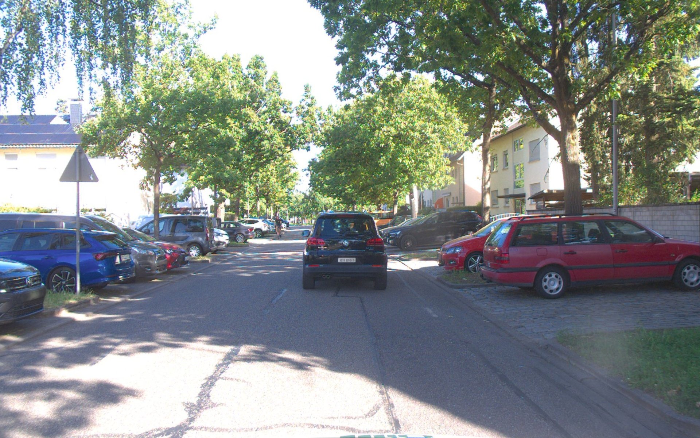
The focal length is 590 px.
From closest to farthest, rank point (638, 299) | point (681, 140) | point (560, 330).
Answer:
point (560, 330)
point (638, 299)
point (681, 140)

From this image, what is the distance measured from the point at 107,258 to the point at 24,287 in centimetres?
394

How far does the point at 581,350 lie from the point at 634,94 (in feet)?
43.1

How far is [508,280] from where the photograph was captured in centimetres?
1088

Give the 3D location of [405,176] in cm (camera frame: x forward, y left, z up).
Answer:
(4097, -344, 256)

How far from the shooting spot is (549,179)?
37425mm

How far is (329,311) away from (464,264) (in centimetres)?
642

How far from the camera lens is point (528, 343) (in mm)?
7740

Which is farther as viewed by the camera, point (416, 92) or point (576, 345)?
point (416, 92)

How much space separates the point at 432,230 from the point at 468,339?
19466 millimetres

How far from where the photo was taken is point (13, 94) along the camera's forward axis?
12.8m

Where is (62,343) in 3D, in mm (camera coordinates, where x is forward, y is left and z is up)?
(8839, 4395, -1825)

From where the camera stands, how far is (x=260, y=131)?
4123 centimetres

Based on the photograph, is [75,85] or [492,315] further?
[75,85]

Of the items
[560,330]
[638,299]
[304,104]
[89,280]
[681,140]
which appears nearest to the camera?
[560,330]

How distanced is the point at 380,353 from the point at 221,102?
1938 cm

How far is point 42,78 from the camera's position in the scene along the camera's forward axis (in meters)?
12.5

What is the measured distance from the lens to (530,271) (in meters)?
10.9

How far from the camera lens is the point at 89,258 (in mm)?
12864

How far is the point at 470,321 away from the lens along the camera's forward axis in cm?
927

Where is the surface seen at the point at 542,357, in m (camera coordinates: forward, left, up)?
(7.02, -2.23, -1.61)

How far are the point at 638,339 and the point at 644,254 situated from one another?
15.1ft

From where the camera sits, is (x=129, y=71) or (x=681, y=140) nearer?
(x=129, y=71)
